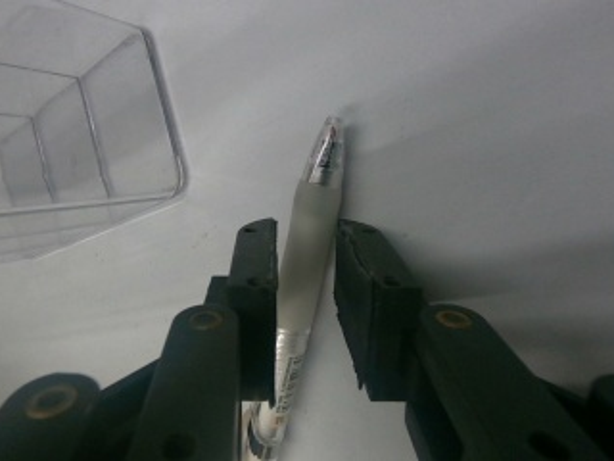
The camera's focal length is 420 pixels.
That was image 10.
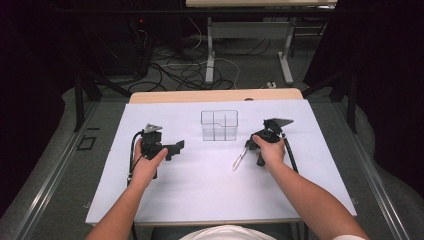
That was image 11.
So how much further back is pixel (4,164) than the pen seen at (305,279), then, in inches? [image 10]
4.0 inches
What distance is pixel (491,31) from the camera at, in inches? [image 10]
3.4 inches
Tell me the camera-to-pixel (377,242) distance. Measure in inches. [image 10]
3.6 inches
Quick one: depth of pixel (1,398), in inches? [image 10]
9.3 inches
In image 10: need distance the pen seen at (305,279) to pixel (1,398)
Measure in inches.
9.9 inches
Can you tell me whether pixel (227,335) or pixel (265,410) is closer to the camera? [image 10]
pixel (227,335)
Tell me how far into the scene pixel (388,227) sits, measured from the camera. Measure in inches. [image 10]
4.0 inches
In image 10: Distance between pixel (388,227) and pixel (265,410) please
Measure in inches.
2.2 inches
